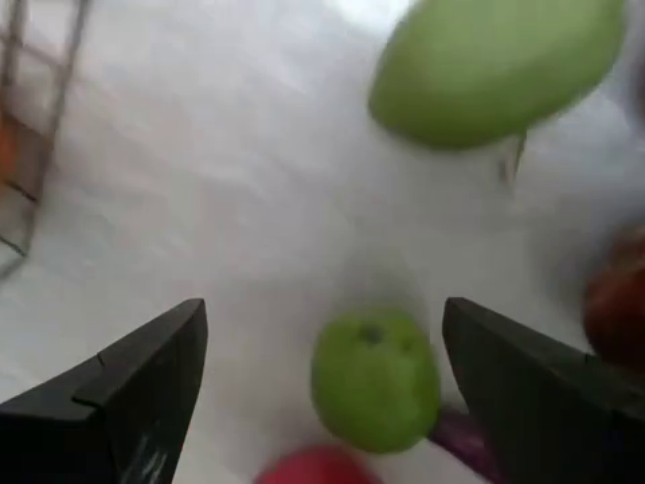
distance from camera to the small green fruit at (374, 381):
13.3 cm
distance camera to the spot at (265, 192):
15.9 cm
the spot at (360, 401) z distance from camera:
13.5 cm
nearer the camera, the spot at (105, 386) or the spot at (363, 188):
the spot at (105, 386)
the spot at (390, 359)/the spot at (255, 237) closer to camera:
the spot at (390, 359)
